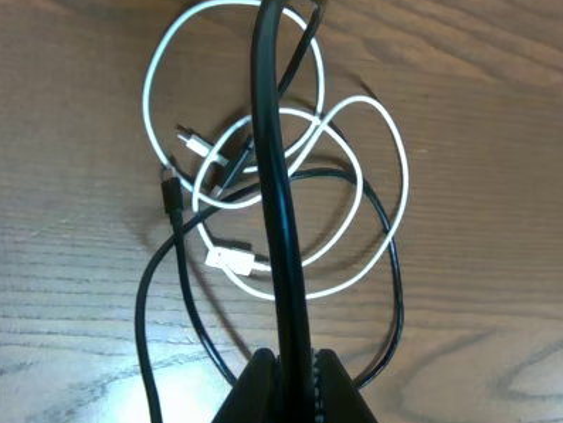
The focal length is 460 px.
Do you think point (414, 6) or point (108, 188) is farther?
point (414, 6)

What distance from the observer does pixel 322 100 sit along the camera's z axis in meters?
0.28

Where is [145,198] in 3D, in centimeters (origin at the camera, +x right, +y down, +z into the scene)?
(-7.4, -0.7, 25.2)

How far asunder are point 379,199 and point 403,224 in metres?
0.03

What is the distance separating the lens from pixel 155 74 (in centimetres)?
24.7

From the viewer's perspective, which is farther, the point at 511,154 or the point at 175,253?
the point at 511,154

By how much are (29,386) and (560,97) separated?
39.3 centimetres

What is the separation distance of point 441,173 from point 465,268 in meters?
0.07

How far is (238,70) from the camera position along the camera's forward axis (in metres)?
0.26

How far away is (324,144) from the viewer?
0.28 meters

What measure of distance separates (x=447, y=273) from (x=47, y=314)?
25.0cm

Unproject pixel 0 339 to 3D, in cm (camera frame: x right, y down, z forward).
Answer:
(-14.3, 6.6, 23.8)

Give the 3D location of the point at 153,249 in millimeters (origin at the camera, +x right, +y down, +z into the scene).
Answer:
(-70, 21, 256)

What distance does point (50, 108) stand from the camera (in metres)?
0.23

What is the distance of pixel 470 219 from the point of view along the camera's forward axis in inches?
12.55

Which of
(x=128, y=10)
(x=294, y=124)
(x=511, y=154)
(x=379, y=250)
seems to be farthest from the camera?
(x=511, y=154)

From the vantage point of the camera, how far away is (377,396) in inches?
12.26

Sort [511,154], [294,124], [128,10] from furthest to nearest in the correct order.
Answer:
[511,154]
[294,124]
[128,10]

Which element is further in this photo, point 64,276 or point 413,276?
point 413,276

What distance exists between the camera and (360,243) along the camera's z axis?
0.968 feet

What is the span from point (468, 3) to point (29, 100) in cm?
27.2

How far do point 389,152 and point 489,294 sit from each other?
134 mm

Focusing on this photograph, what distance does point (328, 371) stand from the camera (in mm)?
81
